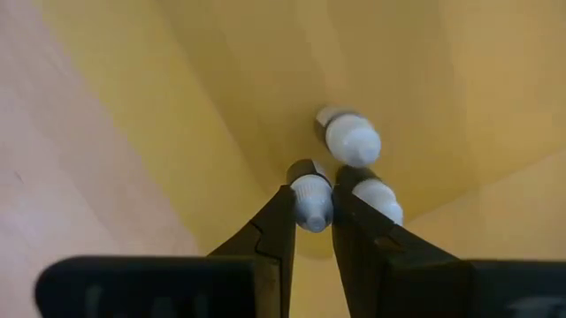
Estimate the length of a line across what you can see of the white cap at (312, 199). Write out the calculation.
Actual size ≈ 2.1 cm
Edges: (308, 174), (319, 231)
Size in pixels = √((319 - 308)² + (231 - 174)²) = 58 px
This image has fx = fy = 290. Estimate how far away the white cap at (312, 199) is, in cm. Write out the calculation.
Distance from the camera = focal length × actual size / size in pixels = 290 × 2.1 / 58 = 10.5 cm
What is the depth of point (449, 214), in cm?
15.8
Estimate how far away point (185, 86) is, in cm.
12.7
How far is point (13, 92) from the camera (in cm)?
12.1
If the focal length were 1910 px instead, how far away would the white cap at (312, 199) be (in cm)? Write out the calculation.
Distance from the camera = focal length × actual size / size in pixels = 1910 × 2.1 / 58 = 69.2 cm
